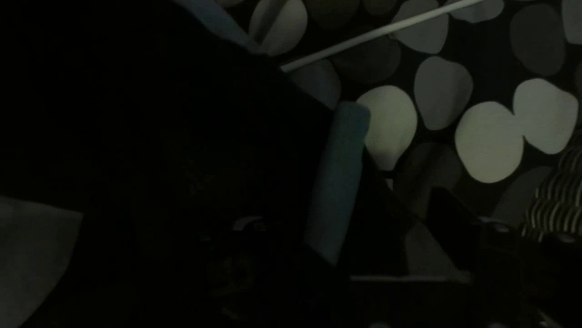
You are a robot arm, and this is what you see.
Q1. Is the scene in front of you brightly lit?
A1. No, the scene is very dark.

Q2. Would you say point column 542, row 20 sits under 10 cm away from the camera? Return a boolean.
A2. false

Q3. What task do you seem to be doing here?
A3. The view is too dark and unclear to tell what task is going on.

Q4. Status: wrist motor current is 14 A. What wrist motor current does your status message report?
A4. The wrist motor current is 14 A.

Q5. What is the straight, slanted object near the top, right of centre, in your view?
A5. A thin white rod or wire

